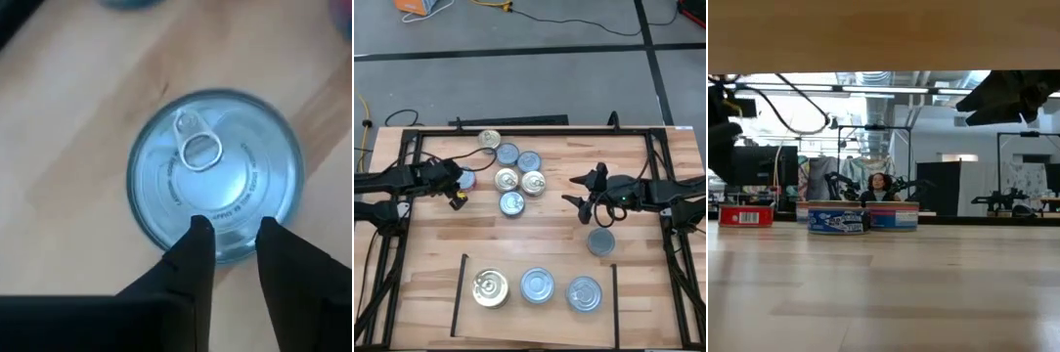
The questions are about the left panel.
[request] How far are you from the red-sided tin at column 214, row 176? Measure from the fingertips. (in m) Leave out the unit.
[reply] 0.046
